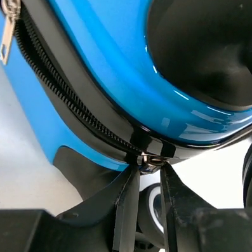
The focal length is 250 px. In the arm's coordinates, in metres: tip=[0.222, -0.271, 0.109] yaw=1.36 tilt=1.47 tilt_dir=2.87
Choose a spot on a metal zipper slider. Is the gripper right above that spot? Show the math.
Metal zipper slider: pixel (151, 158)
Spot straight below the gripper: (148, 168)
Gap right in the image ≈ -0.008 m
Gap up in the image ≈ -0.005 m, ignoring height (the point only appears above the landing spot because of the viewpoint)
Image right, in the arm's axes = (cos(yaw), sin(yaw)) = (cos(1.36), sin(1.36)) = (0.209, 0.978)
Image up, in the arm's axes = (-sin(yaw), cos(yaw)) = (-0.978, 0.209)
Move = gap right × image right + gap up × image up = -0.008 × (0.209, 0.978) + (-0.005) × (-0.978, 0.209) = (0.003, -0.009) m
Target = tip + move = (0.222, -0.271) + (0.003, -0.009) = (0.225, -0.280) m
Length of the move = √(0.003² + (-0.009)²) = 0.009 m
Lined up (within 0.02 m)? 0.009 < 0.02, so yes
